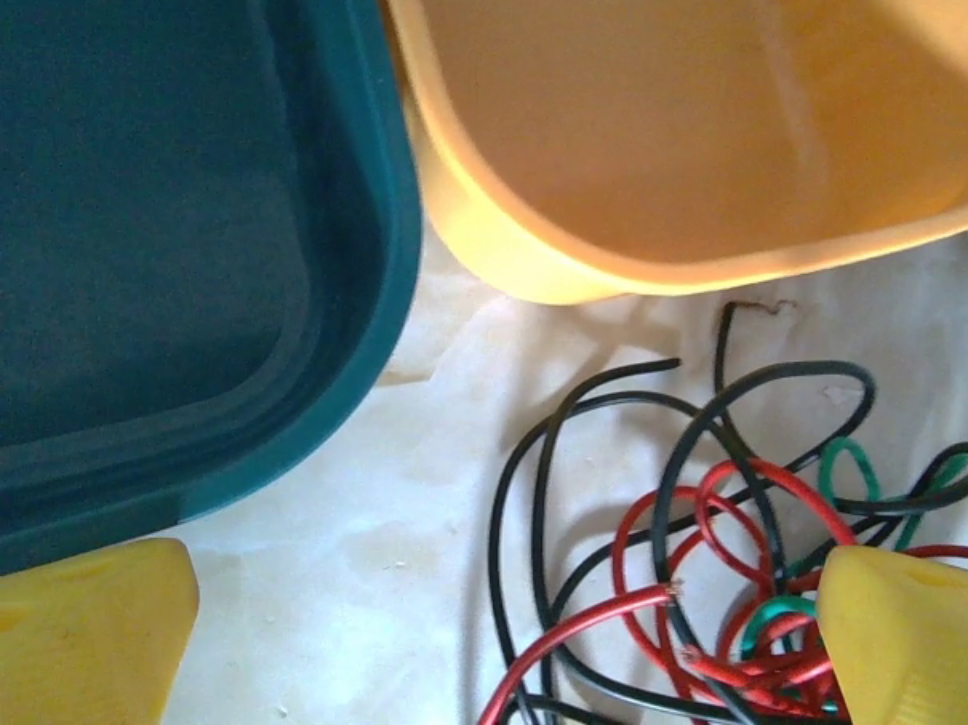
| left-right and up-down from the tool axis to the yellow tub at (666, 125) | 51 millimetres to the right, 47 millimetres up |
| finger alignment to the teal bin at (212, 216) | 74 millimetres to the left, 32 millimetres up |
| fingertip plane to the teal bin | 86 millimetres |
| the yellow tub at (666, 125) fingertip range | 159 millimetres |
